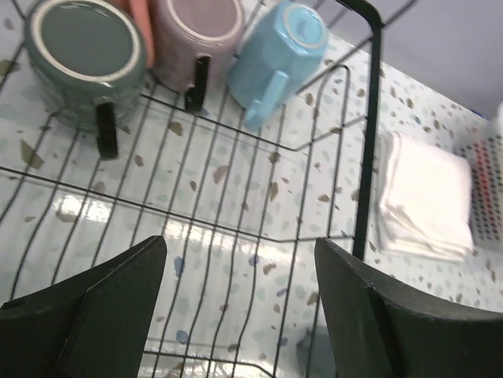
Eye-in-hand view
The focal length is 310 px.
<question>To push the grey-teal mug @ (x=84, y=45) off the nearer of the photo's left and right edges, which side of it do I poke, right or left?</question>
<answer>right</answer>
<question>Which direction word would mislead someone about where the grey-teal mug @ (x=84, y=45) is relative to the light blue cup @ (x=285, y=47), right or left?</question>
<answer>right</answer>
